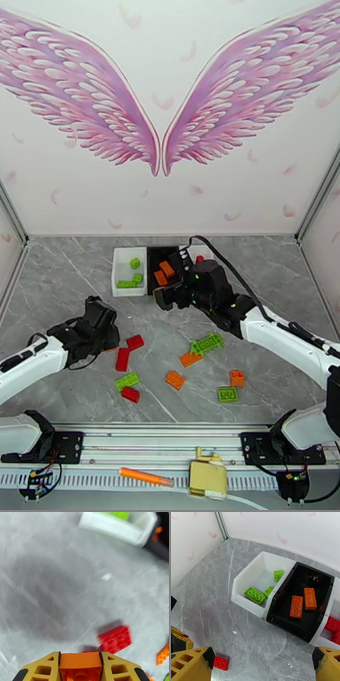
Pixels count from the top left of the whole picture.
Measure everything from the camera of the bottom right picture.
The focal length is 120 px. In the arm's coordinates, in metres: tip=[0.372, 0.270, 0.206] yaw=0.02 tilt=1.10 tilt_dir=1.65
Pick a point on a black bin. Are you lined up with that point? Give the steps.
Black bin: at (287, 625)
Spot straight below the gripper: (273, 663)
Error right in the image ≈ 0.038 m
Error up in the image ≈ 0.087 m
Image right, in the arm's axes = (cos(yaw), sin(yaw)) = (cos(0.02), sin(0.02)) = (1.000, 0.020)
Image up, in the arm's axes = (-sin(yaw), cos(yaw)) = (-0.020, 1.000)
Move = error right × image right + error up × image up = 0.038 × (1.000, 0.020) + 0.087 × (-0.020, 1.000) = (0.036, 0.088) m
Target = tip + move = (0.372, 0.270) + (0.036, 0.088) = (0.408, 0.358) m
Distance to move = √(0.036² + 0.088²) = 0.095 m
Lined up (within 0.02 m)? 0.095 ≥ 0.02, so no
